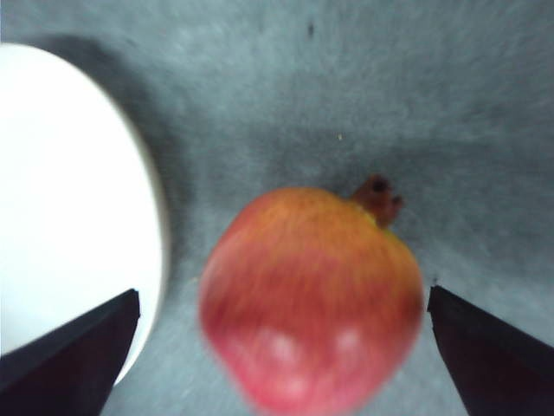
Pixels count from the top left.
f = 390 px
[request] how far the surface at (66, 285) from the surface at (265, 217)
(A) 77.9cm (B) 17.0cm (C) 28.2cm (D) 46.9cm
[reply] (B)
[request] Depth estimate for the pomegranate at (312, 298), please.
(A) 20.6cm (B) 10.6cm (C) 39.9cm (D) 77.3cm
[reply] (B)
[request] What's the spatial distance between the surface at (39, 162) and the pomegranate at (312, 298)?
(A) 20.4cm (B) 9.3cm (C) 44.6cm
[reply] (A)
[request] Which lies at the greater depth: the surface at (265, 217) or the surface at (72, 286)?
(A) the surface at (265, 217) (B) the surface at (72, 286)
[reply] (B)
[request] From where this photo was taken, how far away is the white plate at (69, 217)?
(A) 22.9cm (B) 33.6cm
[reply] (A)
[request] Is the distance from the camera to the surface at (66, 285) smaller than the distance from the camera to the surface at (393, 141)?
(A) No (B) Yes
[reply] (A)
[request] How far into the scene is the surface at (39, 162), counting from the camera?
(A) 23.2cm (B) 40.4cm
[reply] (A)
